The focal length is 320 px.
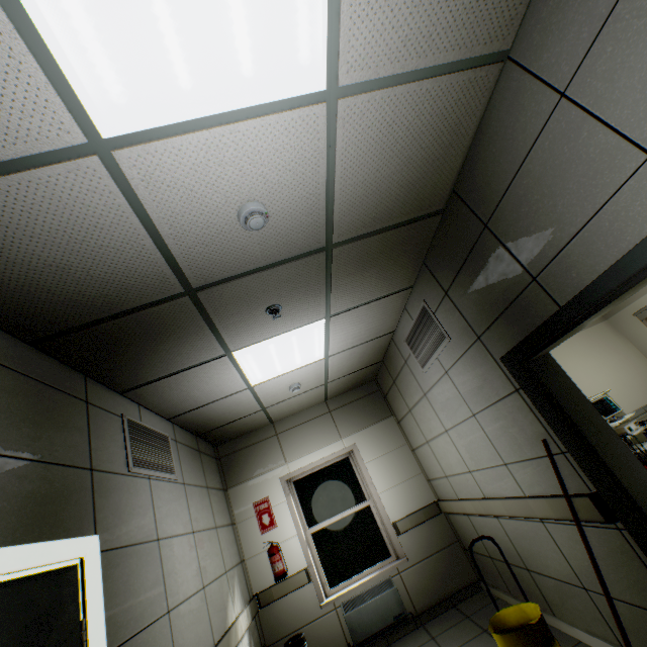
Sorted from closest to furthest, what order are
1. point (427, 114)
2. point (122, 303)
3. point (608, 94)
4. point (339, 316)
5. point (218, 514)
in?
point (608, 94), point (427, 114), point (122, 303), point (339, 316), point (218, 514)

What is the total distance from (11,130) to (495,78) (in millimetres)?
2204

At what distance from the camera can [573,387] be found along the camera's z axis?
220 centimetres

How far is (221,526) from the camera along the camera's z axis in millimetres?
4270

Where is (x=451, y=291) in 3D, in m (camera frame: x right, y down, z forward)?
(1.12, -0.28, 2.84)

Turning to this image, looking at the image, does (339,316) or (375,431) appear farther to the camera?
(375,431)

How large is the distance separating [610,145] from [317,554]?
18.4 ft

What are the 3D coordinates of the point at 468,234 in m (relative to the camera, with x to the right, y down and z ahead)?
(1.07, -0.66, 2.39)

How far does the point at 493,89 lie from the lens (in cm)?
181

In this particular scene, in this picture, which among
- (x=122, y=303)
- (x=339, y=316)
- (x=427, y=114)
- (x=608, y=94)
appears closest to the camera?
(x=608, y=94)

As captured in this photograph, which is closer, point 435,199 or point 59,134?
point 59,134

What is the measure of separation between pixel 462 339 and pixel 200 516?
3.44 metres

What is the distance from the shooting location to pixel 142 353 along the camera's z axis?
2.49m

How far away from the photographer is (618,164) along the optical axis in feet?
4.58

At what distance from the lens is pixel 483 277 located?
2.40 metres

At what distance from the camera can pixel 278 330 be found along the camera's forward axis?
303cm

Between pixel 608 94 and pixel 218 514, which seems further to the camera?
pixel 218 514

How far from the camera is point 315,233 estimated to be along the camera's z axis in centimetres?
216

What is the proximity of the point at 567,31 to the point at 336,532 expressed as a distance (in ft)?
19.0

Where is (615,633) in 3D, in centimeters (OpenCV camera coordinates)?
(217, 230, 240)

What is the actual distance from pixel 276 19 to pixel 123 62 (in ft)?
1.83

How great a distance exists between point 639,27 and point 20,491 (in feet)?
10.7

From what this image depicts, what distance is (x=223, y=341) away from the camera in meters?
2.84
